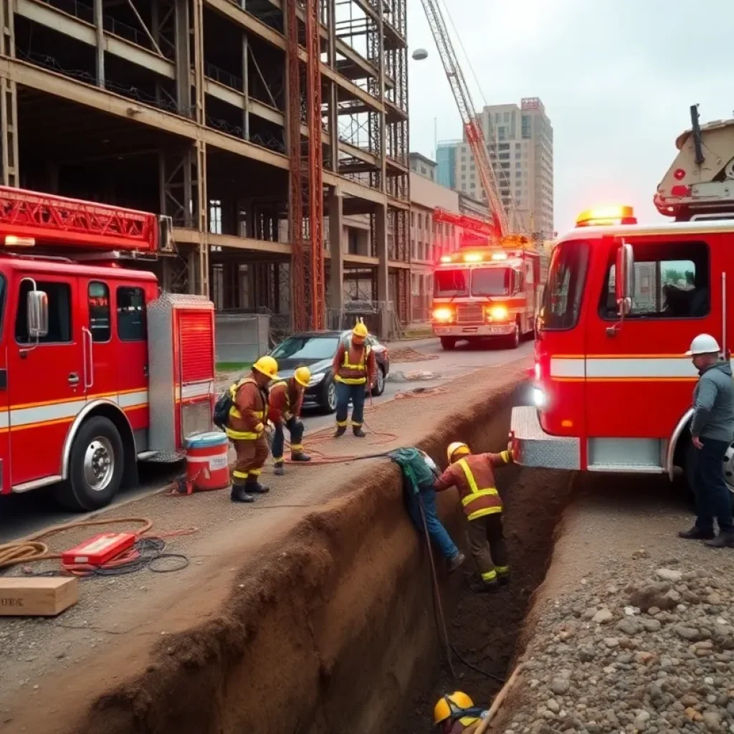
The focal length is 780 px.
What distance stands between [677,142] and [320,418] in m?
8.13

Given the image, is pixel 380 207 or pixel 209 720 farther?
pixel 380 207

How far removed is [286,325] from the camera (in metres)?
37.1

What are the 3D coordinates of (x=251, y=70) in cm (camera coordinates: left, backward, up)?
(528, -3547, 1351)

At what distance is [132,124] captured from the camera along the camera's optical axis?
77.9 feet

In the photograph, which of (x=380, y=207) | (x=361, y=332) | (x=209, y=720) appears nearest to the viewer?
(x=209, y=720)

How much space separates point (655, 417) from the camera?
7426mm

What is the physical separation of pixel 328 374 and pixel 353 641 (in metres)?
8.28

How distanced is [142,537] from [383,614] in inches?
94.9

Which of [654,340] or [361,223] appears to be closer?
[654,340]

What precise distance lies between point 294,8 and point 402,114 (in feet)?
51.4

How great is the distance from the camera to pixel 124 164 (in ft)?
104

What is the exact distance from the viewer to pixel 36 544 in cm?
636

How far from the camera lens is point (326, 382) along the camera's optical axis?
579 inches

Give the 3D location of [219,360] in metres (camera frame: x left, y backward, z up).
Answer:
(5.22, -27.59, 0.24)

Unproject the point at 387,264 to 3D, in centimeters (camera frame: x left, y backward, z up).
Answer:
(-115, -4381, 575)

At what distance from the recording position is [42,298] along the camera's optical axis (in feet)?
23.3

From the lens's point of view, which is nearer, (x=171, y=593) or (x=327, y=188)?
(x=171, y=593)

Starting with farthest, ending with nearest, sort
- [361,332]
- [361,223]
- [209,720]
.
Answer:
[361,223]
[361,332]
[209,720]

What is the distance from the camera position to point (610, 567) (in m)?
6.32

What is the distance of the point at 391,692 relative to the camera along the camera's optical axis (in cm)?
730

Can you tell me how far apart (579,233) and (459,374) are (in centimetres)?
1355

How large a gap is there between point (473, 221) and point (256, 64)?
107ft
